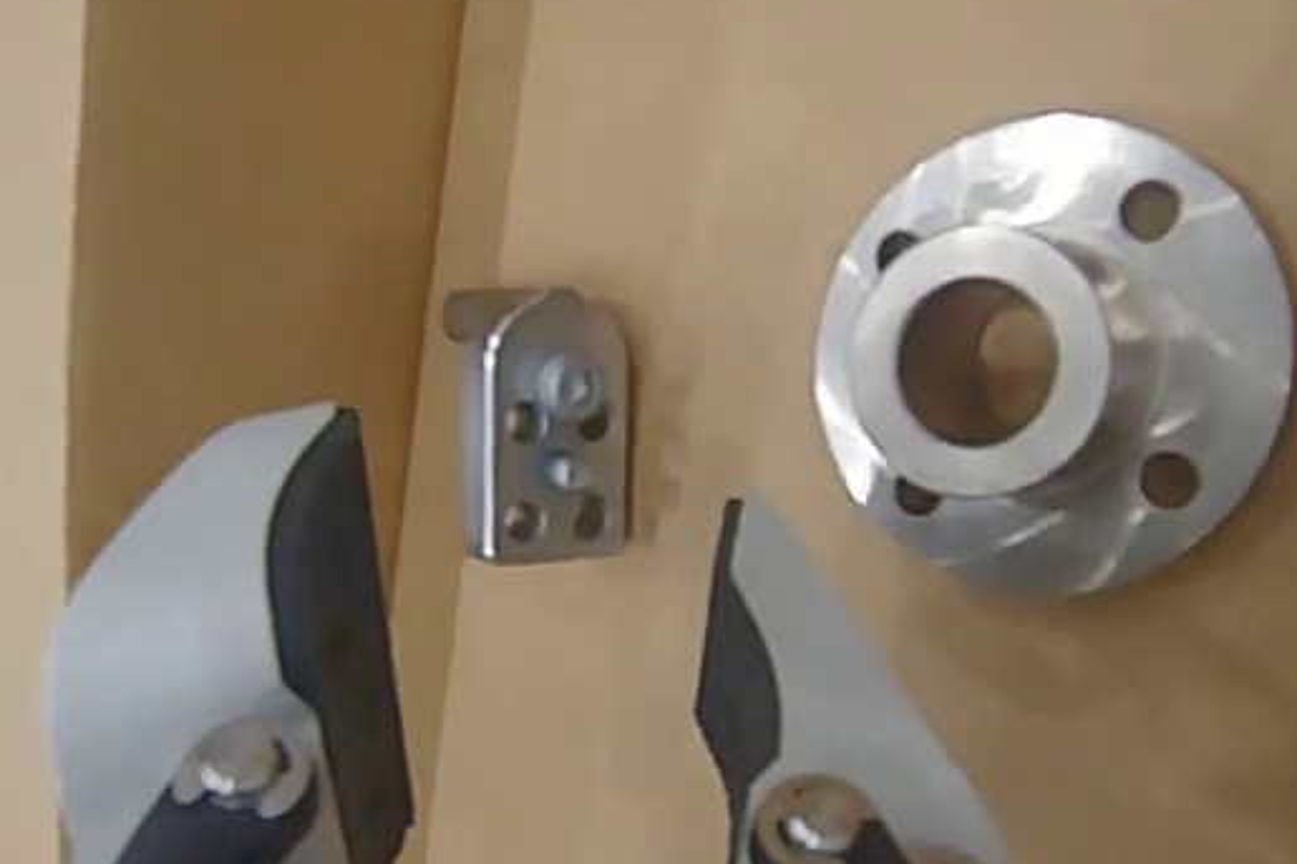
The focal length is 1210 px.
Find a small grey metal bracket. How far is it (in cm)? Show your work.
Location: (545, 356)
Endpoints: (530, 289), (559, 560)
Apparent size = sqrt((559 - 530)^2 + (560 - 289)^2) = 273 px
True size ≈ 4.1 cm
Depth = focal length * true size / apparent size = 1210 * 4.1 / 273 = 18.2 cm
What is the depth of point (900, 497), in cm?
15.5
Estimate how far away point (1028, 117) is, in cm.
14.1
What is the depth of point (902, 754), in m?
0.099
